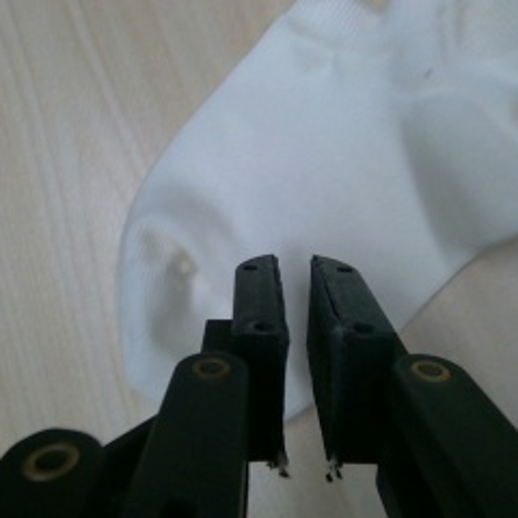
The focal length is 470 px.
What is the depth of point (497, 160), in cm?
12.2
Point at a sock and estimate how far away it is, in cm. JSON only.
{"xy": [391, 171], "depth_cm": 12.7}
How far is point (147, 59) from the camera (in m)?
0.146
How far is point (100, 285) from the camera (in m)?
0.140
